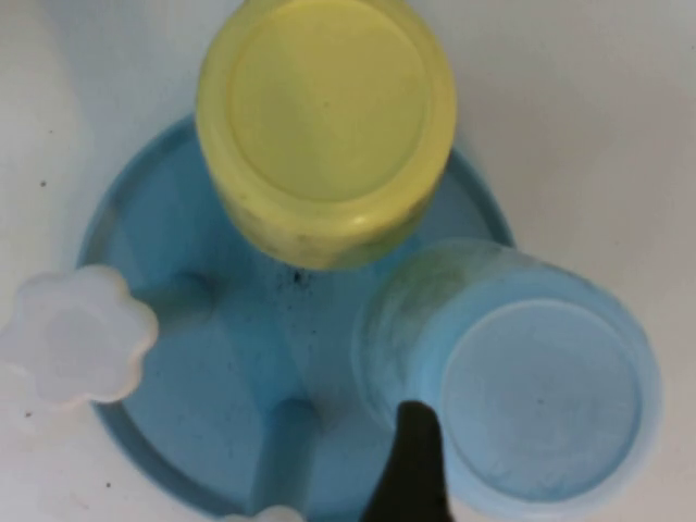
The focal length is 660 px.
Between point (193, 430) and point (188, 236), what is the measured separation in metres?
0.084

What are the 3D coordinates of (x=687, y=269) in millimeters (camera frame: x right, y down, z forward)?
(152, -3, 295)

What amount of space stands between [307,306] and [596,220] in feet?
0.436

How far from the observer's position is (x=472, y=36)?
0.941ft

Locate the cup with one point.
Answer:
(538,393)

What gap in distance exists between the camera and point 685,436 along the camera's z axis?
0.299m

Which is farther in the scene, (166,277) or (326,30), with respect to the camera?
(166,277)

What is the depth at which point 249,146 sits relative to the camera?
0.525ft

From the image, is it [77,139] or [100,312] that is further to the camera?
[77,139]

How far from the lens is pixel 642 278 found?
0.966 ft

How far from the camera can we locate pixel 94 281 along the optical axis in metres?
0.146

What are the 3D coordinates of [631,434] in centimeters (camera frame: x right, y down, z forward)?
(6.5, 3.7, 15.3)

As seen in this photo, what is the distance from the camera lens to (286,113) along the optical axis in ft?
0.522

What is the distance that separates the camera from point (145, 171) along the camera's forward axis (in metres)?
0.283

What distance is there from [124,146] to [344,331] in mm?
123

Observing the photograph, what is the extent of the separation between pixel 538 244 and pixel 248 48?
0.177 meters

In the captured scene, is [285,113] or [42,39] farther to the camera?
[42,39]

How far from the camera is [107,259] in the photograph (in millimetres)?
284
